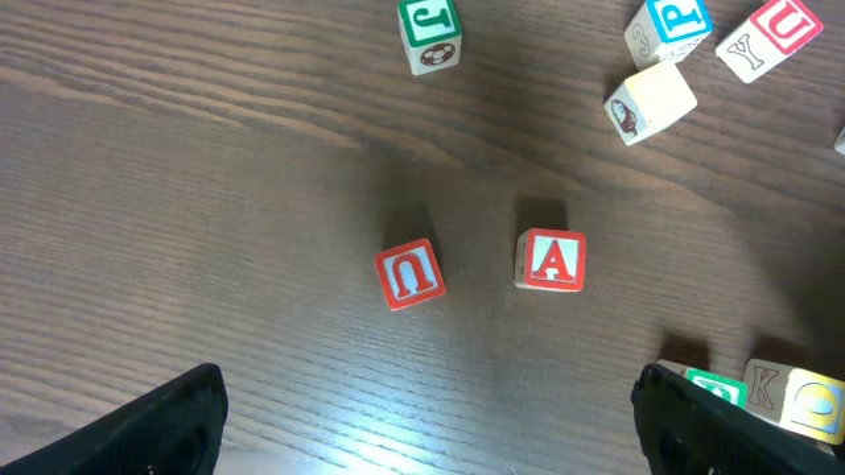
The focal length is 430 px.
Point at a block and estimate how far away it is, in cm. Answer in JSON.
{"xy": [429, 24], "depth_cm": 23.6}
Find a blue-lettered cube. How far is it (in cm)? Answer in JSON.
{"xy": [670, 25], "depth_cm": 23.2}
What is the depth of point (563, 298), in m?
0.245
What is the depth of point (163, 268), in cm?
25.2
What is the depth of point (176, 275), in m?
0.251
